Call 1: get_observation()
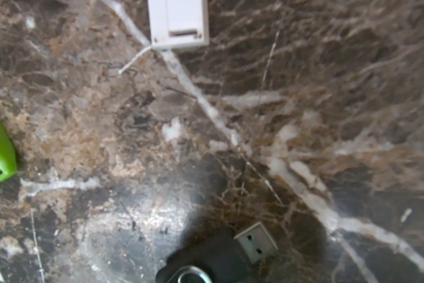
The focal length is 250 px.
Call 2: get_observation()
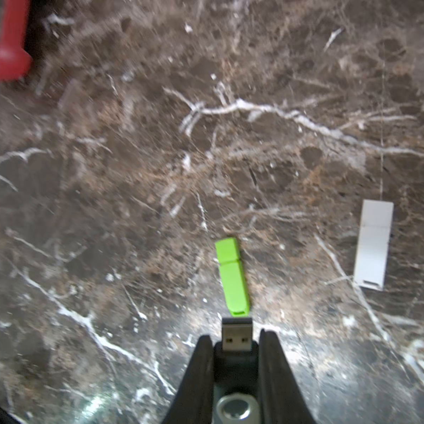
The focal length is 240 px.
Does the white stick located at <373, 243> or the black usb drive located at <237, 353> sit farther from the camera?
The white stick.

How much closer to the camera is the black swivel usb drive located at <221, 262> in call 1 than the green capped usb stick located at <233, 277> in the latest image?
10.5 cm.

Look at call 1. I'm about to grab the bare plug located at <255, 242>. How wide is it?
1.2 cm.

